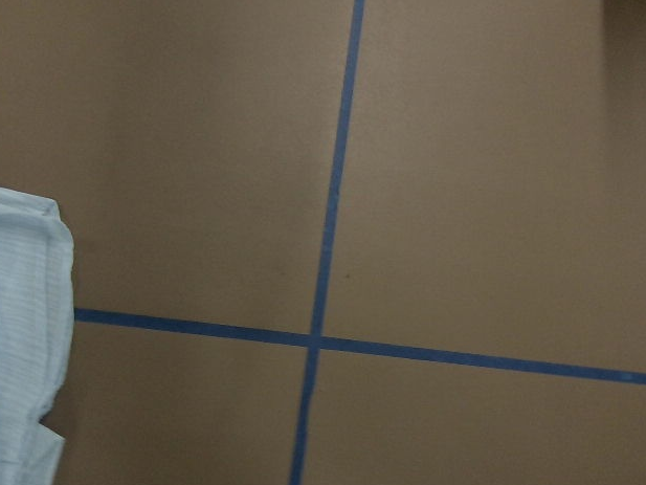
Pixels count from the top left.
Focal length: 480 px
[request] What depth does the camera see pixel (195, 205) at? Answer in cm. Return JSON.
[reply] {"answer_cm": 40.4}
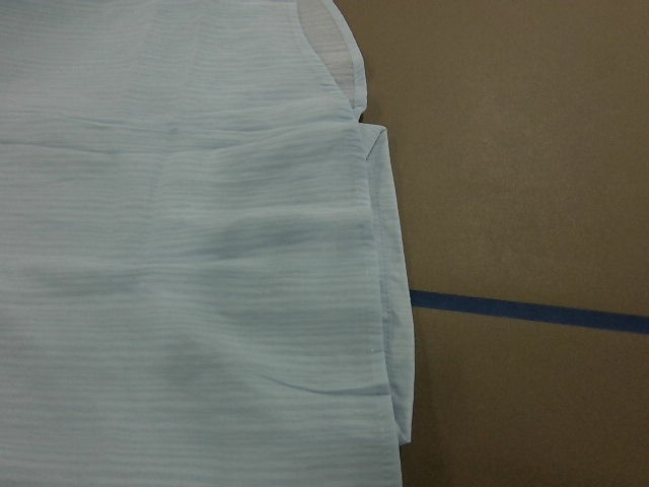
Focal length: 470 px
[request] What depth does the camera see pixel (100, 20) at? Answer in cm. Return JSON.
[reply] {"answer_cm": 40.5}
